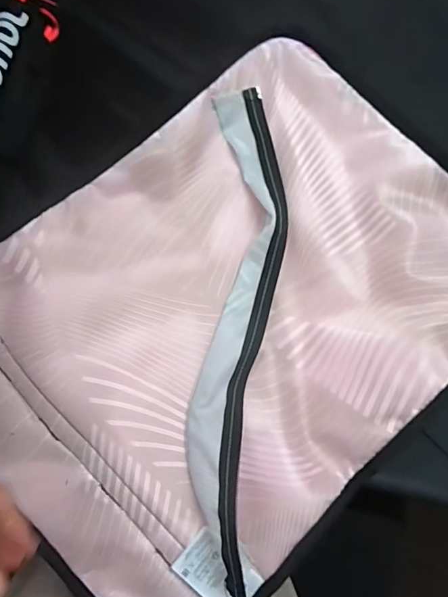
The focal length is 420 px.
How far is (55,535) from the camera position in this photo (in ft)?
1.050

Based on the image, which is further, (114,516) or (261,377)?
(261,377)

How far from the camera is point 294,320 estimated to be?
0.395 metres

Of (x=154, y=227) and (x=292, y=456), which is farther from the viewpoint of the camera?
(x=154, y=227)

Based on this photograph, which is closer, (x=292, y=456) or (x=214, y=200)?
(x=292, y=456)

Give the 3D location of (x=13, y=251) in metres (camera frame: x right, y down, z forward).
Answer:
(-0.173, -0.036, 0.349)

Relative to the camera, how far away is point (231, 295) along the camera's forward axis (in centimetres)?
39.1

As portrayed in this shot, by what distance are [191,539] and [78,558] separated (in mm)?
92

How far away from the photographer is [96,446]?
32.3 cm

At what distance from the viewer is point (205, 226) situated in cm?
40.4

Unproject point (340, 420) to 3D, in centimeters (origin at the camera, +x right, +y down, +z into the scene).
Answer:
(10.4, 11.1, 36.0)

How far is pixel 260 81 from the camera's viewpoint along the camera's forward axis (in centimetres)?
43.1

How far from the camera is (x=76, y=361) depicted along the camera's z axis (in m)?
0.336

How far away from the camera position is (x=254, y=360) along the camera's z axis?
37.6 cm

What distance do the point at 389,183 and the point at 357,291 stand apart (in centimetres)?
10.7

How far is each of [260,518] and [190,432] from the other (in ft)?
0.309

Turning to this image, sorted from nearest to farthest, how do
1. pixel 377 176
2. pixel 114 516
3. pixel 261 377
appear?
pixel 114 516 < pixel 261 377 < pixel 377 176

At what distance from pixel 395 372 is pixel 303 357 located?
8.1cm

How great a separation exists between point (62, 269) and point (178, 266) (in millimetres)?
100

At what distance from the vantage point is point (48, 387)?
331 millimetres

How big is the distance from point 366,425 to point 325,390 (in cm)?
4.6

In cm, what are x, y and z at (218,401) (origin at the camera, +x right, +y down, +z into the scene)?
(-0.4, 9.1, 35.0)

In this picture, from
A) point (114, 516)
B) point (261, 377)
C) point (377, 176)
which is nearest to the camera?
point (114, 516)
